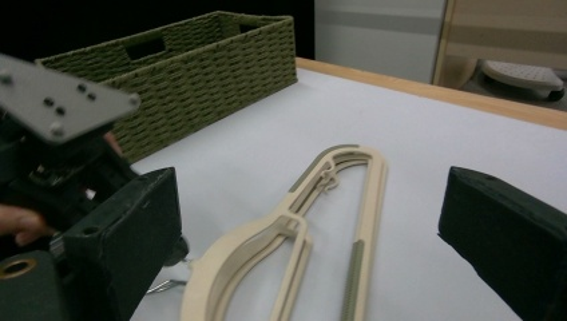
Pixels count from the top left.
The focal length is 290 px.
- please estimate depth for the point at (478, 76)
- around 176 cm
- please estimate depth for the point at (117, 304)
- around 6 cm
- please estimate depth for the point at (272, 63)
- around 53 cm
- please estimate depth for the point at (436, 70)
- around 142 cm
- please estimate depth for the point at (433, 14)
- around 130 cm
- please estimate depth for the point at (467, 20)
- around 125 cm
